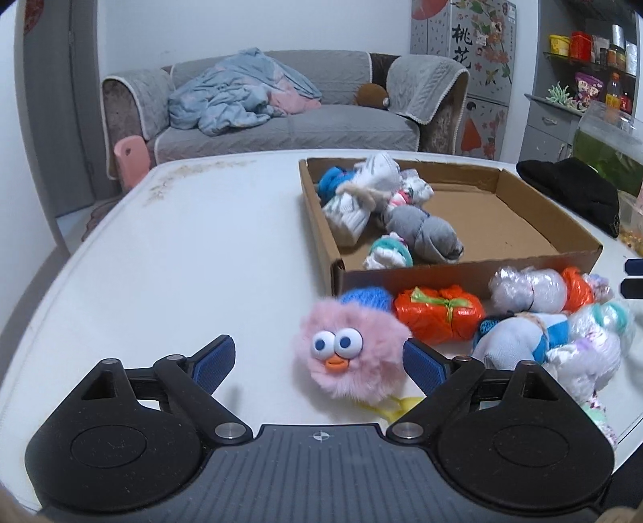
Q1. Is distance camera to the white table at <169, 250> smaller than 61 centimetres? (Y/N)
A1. Y

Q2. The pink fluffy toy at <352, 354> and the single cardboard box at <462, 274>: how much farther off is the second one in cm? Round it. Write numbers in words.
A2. six centimetres

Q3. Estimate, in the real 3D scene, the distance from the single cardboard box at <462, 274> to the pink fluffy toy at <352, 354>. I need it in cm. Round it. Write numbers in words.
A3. eleven centimetres

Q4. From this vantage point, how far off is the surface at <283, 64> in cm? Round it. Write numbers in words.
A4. one hundred thirty-nine centimetres

